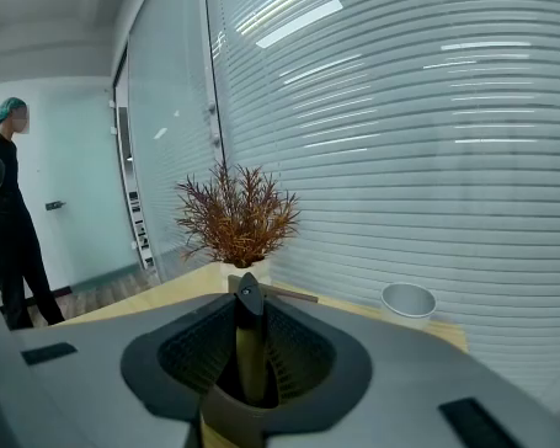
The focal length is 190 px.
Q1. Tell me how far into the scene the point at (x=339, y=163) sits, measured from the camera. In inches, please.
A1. Roughly 12.9 inches

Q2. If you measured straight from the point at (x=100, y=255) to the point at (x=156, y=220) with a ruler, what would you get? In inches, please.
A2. Roughly 65.1 inches

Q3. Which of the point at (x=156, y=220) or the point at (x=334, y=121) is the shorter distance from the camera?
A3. The point at (x=334, y=121)

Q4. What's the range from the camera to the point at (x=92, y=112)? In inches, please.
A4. Roughly 50.4 inches

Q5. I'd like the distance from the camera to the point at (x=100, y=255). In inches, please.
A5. Roughly 66.0 inches

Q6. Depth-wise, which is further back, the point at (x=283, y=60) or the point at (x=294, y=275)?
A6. The point at (x=294, y=275)

